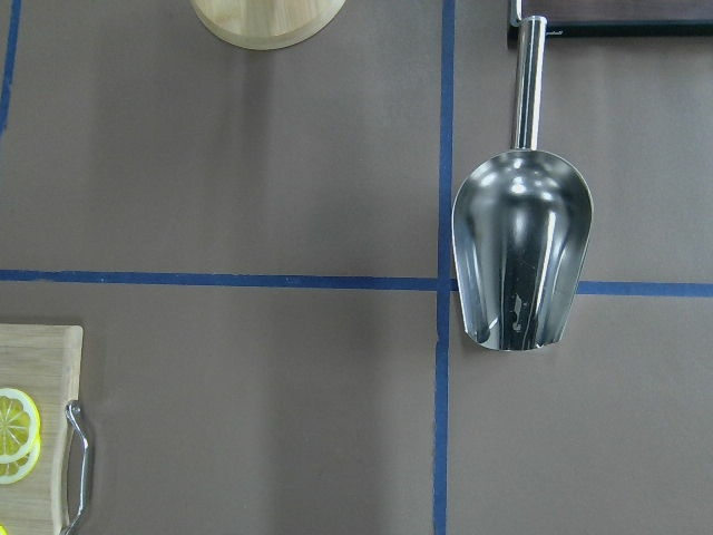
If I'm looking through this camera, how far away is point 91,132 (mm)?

roughly 458 millimeters

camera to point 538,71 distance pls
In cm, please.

roughly 36.3 centimeters

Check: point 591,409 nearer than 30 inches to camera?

yes

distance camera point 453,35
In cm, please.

roughly 42.9 centimeters

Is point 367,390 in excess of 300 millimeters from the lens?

yes

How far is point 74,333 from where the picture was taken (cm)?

roughly 42.9 centimeters

